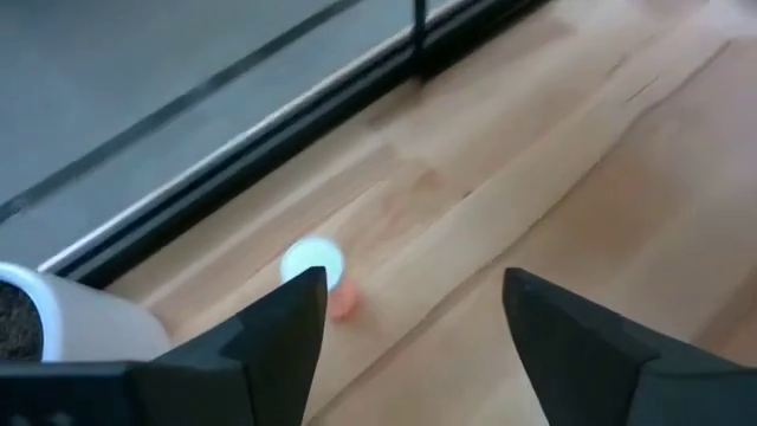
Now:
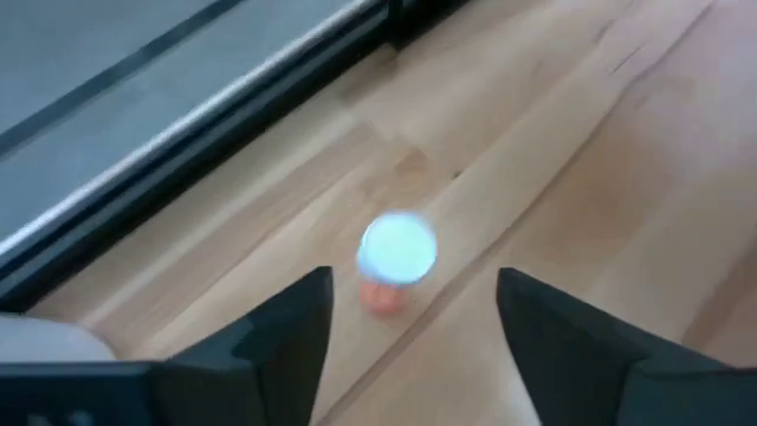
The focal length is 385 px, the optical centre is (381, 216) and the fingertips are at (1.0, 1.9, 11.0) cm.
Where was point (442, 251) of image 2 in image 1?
[450, 260]
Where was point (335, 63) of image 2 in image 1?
[366, 93]
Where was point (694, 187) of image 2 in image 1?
[700, 210]
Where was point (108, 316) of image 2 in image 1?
[163, 298]
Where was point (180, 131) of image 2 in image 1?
[232, 148]
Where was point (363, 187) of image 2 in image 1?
[383, 200]
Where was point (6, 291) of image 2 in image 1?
[90, 270]
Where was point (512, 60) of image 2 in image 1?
[528, 92]
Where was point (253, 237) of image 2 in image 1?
[288, 237]
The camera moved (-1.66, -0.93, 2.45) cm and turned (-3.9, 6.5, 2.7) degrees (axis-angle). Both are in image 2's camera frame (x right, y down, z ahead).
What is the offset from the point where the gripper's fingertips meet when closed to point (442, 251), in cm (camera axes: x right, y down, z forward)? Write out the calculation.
Same point in image 1: (450, 260)
Lens distortion: small
With the camera's turn undone = (450, 260) rotated by (3.9, -6.5, -2.7) degrees = (407, 231)
Disparity in x = 407 - 442 = -35 px
Pixels from centre = 407 - 381 = 26 px
Depth = (focal length * move right - pixels from centre * move ahead) / disparity = (385 * (-1.66) - 26 * 2.45) / (-35) = (-639.1 - 63.7) / (-35) = -702.8 / (-35) = 20.1 cm
Right of the camera = (x - centre x) * depth / focal length = (442 - 381) * 20.1 / 385 = 3.2 cm
Down from the camera = (y - centre y) * depth / focal length = (251 - 216) * 20.1 / 385 = 1.8 cm
From the fingertips = (right, down, depth) - fingertips = (3.2, 1.8, 20.1) - (1.0, 1.9, 11.0) = (2.2, -0.1, 9.1) cm
Would closing now pinch that exact spot? no
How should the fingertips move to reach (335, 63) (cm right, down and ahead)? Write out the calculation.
Same point in image 1: (366, 93)
Lens distortion: small
With the camera's turn undone = (366, 93) rotated by (3.9, -6.5, -2.7) degrees = (314, 64)
Disparity in x = 314 - 335 = -21 px
Pixels from centre = 314 - 381 = -67 px
Depth = (focal length * move right - pixels from centre * move ahead) / disparity = (385 * (-1.66) - (-67) * 2.45) / (-21) = (-639.1 - (-164.15)) / (-21) = -474.95 / (-21) = 22.6 cm
Right of the camera ~ -2.8 cm
Down from the camera ~ -9.1 cm
From the fingertips = (right, down, depth) - fingertips = (-2.8, -9.1, 22.6) - (1.0, 1.9, 11.0) = (-3.8, -11.0, 11.6) cm
Would closing now pinch that exact spot? no
